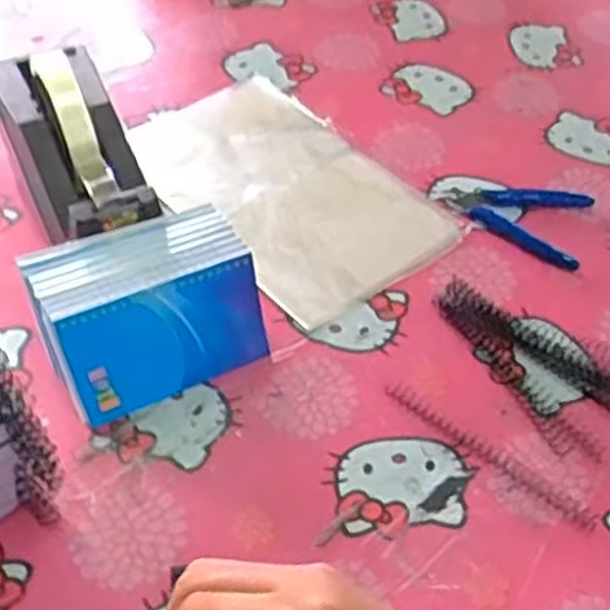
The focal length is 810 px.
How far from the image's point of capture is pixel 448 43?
0.853 metres

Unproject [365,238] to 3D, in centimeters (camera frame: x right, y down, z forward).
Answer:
(4.8, -5.1, 65.1)

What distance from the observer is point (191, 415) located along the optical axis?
53.2 cm

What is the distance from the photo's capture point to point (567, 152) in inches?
29.31

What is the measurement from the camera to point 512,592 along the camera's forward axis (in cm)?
45.9

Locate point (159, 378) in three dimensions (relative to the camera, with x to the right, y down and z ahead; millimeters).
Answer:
(-95, 49, 534)

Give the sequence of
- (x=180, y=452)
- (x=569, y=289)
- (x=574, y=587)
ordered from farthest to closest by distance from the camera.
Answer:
(x=569, y=289)
(x=180, y=452)
(x=574, y=587)

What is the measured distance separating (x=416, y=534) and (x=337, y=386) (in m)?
0.119

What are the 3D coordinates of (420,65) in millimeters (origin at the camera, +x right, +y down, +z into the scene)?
(113, -232, 822)

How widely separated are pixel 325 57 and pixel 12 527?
1.769 feet

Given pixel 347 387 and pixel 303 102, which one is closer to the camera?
pixel 347 387

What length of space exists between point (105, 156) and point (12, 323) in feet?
0.436

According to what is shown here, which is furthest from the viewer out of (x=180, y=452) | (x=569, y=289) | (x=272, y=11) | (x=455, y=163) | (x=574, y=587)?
(x=272, y=11)

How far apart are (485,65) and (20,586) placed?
641mm

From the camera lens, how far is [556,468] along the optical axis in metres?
0.515

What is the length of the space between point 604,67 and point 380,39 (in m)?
0.228

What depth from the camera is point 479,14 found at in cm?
88.3

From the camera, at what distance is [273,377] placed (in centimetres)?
55.6

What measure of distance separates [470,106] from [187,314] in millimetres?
390

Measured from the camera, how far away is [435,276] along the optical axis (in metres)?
0.628

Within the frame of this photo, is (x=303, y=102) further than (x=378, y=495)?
Yes

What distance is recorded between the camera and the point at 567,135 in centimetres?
75.2

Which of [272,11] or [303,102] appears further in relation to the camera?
[272,11]
